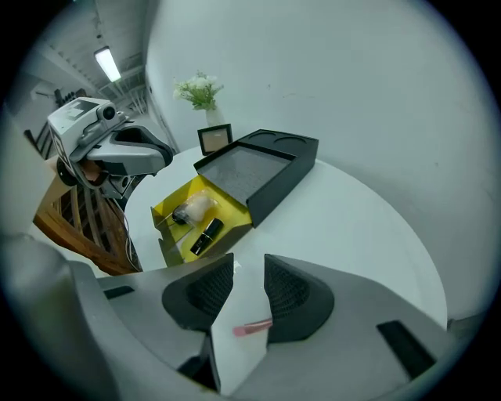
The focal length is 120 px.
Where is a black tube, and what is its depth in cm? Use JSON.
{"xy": [204, 235], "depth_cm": 19.6}
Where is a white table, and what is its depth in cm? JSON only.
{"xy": [352, 235], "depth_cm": 16.8}
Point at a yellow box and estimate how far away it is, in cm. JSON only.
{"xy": [226, 204], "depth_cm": 26.3}
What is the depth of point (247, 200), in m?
0.16
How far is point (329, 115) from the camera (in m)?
0.24
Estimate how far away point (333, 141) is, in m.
0.28
